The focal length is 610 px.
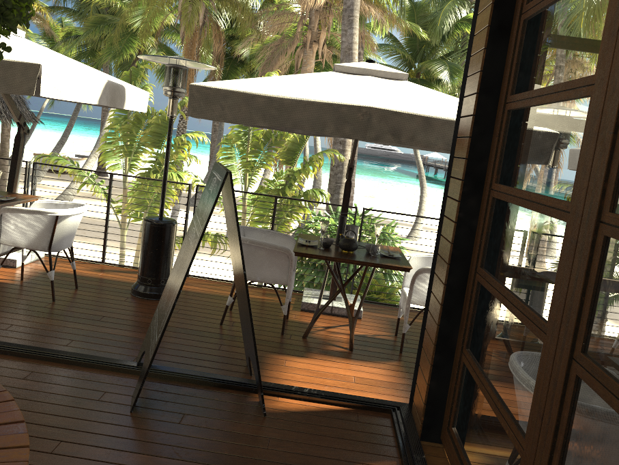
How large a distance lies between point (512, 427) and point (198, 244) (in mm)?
1782

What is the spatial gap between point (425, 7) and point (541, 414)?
33.2 m

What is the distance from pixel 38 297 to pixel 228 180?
267 cm

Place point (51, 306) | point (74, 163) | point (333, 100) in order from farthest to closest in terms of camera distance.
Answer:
point (74, 163), point (51, 306), point (333, 100)

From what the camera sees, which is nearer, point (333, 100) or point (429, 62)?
point (333, 100)

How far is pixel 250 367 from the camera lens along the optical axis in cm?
409

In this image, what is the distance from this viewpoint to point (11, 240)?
16.3 ft

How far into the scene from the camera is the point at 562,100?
2.38 metres

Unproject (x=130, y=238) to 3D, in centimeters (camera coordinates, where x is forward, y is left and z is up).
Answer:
(1808, 537, -18)

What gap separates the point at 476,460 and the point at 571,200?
4.56ft

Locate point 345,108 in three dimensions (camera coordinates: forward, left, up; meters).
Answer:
(3.87, -0.23, 0.80)

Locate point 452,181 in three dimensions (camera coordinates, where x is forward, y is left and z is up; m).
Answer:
(3.53, -0.83, 0.29)

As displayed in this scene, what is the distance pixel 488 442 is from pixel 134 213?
35.5 feet

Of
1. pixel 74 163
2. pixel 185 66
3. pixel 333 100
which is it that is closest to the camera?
pixel 333 100

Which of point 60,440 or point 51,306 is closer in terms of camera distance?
point 60,440

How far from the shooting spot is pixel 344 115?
3879 millimetres

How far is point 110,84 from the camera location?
515cm

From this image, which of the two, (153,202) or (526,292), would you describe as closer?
(526,292)

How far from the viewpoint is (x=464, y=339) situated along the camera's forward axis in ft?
11.0

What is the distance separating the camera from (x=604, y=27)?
6.80 ft

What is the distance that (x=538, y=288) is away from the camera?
7.86 feet

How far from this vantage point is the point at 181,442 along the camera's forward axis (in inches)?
123

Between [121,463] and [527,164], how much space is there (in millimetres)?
2329
